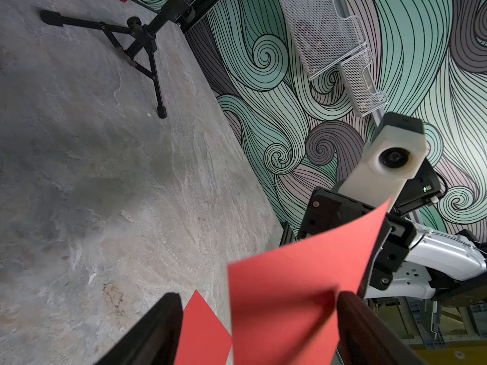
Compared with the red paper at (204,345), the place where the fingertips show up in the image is higher.
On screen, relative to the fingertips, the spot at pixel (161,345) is lower.
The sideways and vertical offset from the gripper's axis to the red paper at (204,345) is 0.083 m to the left and 0.259 m down.
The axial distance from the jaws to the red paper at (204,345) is 0.115 m.
